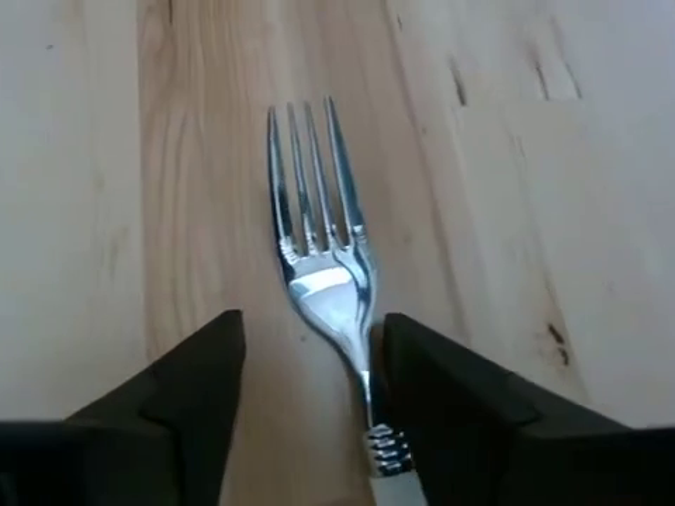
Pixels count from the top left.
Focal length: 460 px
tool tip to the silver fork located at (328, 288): 0.012 meters.
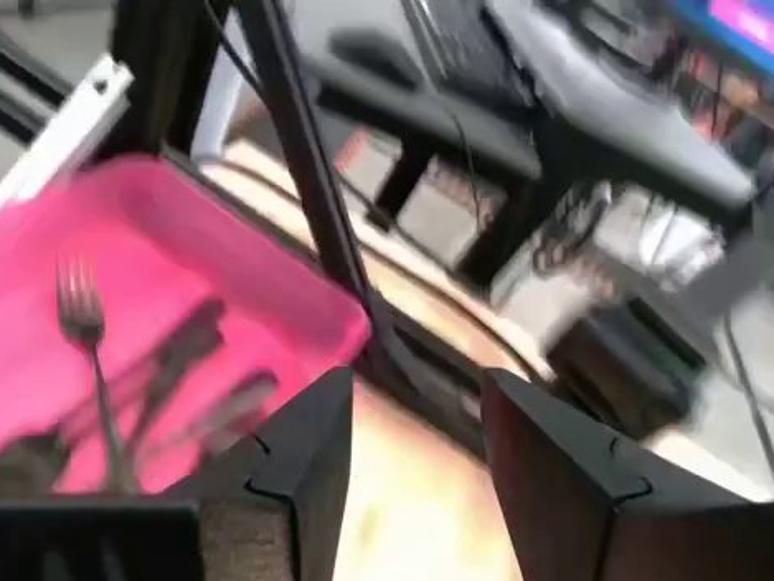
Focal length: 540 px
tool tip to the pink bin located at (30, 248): 0.272 meters.
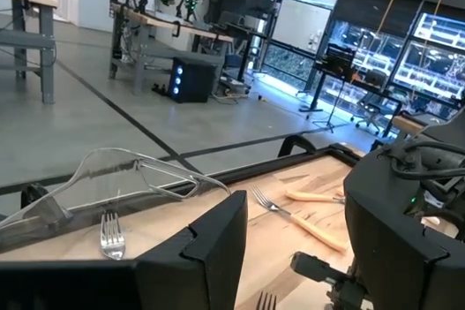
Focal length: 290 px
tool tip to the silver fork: 0.315 meters.
